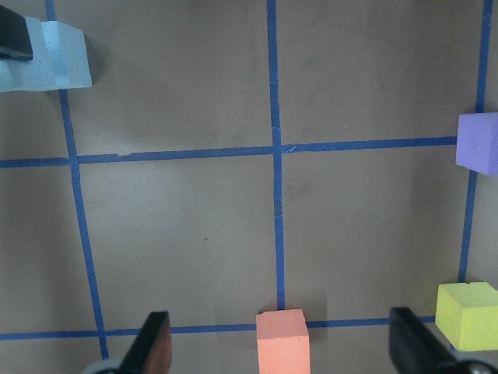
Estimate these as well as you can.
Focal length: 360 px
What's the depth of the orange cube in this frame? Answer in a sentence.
That's 17.4 inches.
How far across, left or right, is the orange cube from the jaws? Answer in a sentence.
My estimate is 1.0 inches to the right.
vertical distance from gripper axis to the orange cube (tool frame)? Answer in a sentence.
Shift 5.8 inches down to line up.
